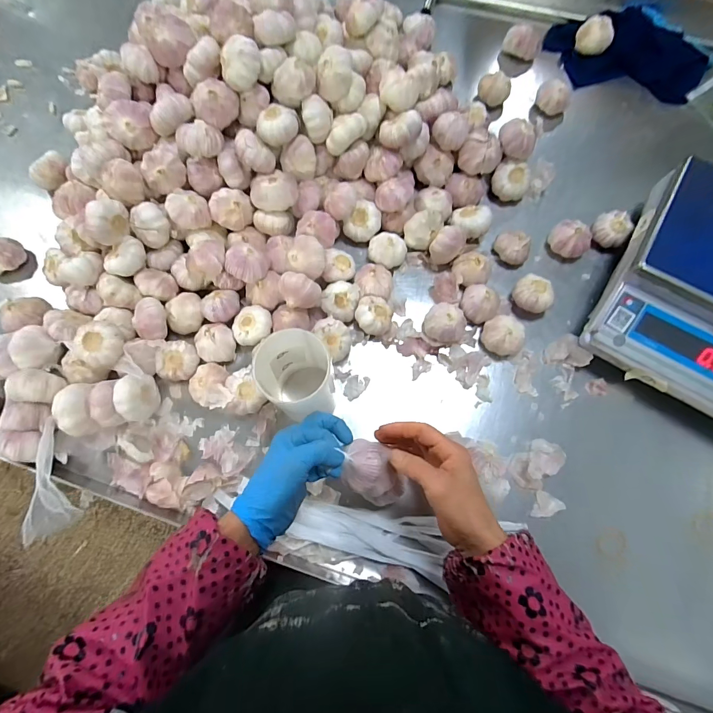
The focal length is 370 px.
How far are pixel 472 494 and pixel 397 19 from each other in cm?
83.5

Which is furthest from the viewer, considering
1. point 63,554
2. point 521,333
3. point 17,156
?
point 63,554

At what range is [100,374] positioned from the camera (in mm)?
528

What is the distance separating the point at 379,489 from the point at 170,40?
65.9 centimetres

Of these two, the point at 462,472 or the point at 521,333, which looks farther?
the point at 521,333

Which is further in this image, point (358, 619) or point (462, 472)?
point (462, 472)

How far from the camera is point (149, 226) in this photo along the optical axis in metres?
0.526

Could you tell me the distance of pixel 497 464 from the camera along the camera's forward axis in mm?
502

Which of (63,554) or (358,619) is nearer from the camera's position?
(358,619)

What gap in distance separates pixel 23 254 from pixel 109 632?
590 millimetres

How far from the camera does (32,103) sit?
2.318 feet

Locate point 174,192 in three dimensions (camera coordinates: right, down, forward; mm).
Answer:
(-264, -239, 545)

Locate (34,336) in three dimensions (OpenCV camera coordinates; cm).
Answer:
(-43.9, -2.8, 51.0)

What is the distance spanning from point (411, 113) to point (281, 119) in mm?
185

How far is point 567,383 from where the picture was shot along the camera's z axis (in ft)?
1.766

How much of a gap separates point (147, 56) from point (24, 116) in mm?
351

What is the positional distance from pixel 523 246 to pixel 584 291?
0.127 m

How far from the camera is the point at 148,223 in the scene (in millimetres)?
524

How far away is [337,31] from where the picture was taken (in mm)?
577

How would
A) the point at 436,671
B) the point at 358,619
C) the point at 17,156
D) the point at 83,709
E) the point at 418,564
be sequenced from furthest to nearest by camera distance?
the point at 17,156 > the point at 418,564 > the point at 83,709 > the point at 358,619 > the point at 436,671

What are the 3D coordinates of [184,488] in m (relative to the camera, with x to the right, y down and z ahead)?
(-0.228, 0.175, 0.495)

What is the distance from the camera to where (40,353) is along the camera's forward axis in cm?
51.6

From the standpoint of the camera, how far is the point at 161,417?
53.1 cm
